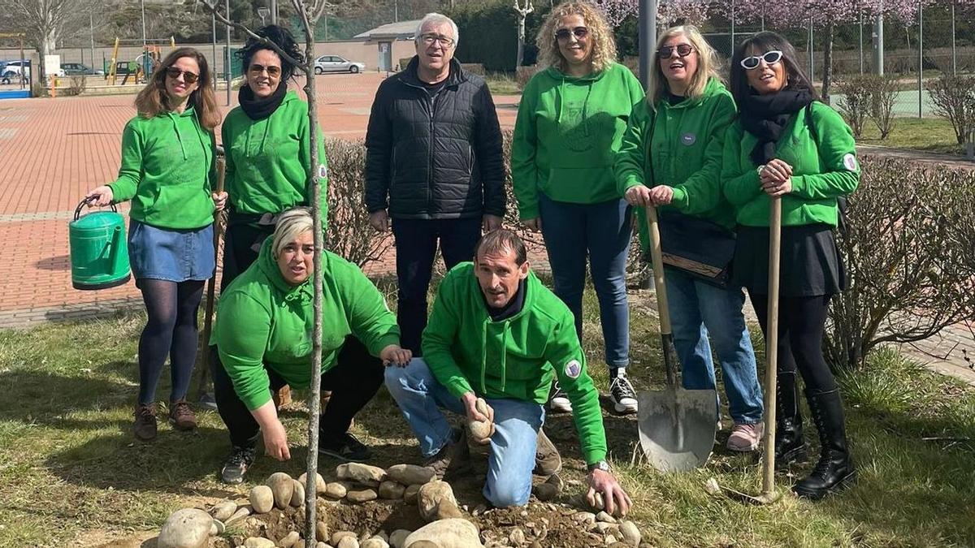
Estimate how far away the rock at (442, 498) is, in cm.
336.1
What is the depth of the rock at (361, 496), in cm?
356.1
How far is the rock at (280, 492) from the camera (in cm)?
345.9
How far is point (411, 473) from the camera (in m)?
3.600
